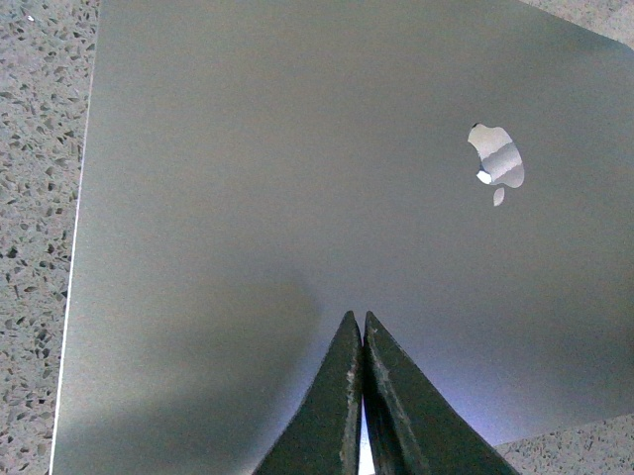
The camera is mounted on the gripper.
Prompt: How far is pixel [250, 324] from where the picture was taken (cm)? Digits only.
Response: 10.0

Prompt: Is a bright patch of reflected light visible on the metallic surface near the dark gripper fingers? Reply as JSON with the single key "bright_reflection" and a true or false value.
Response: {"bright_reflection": true}

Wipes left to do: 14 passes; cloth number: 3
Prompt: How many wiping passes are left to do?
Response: 14 passes

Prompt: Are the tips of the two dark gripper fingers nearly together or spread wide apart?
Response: nearly together

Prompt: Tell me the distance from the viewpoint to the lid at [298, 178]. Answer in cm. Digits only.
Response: 11.3

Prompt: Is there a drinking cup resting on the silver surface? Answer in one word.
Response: No

